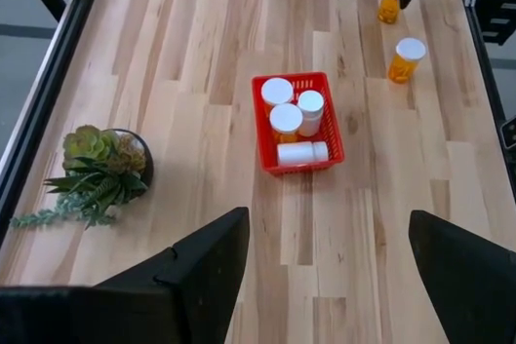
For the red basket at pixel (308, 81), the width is 11.3 centimeters.
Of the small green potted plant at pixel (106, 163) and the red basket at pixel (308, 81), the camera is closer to the small green potted plant.
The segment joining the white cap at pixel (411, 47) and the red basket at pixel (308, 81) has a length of 18.0 centimeters.
